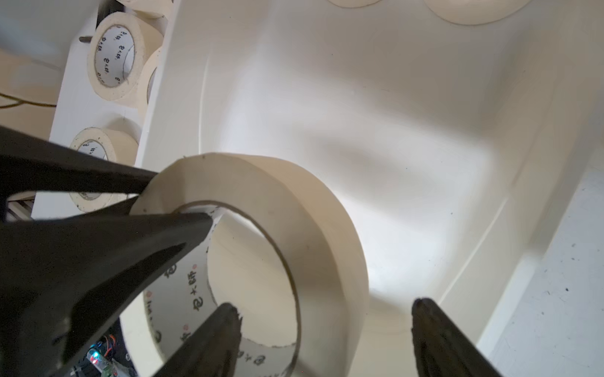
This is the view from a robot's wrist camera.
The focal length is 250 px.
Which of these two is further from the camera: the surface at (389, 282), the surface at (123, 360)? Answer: The surface at (123, 360).
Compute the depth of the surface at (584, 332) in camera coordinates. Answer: Approximately 0.194 m.
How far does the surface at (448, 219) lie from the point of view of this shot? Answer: Approximately 0.228 m.
